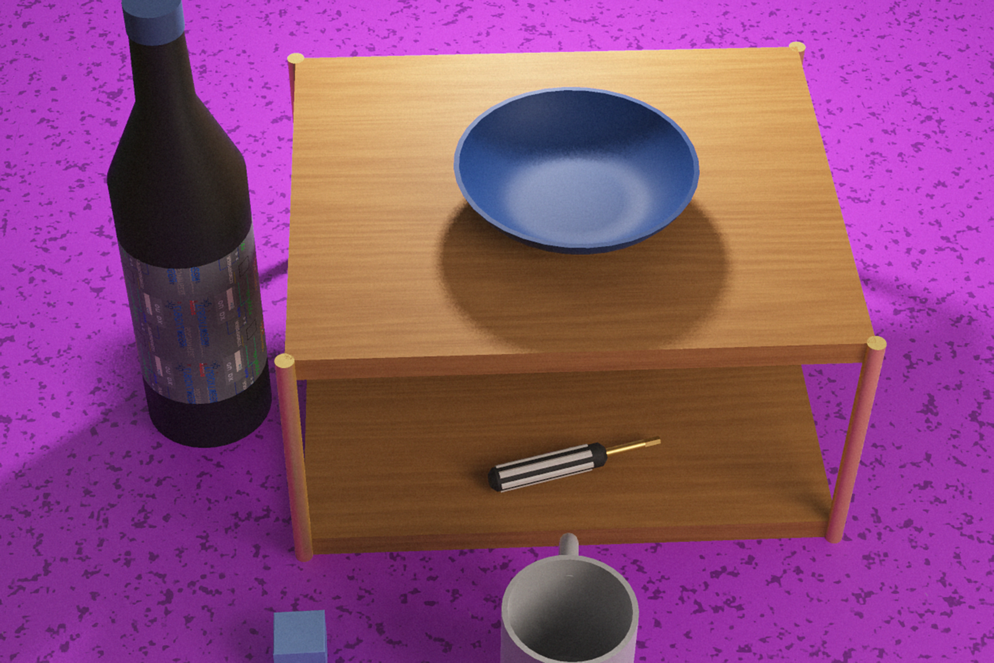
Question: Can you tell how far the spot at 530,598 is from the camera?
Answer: The spot at 530,598 sits about 97.6 centimetres away.

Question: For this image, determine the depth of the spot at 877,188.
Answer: About 130.4 centimetres.

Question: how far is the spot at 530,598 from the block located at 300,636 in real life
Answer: Roughly 12.8 centimetres.

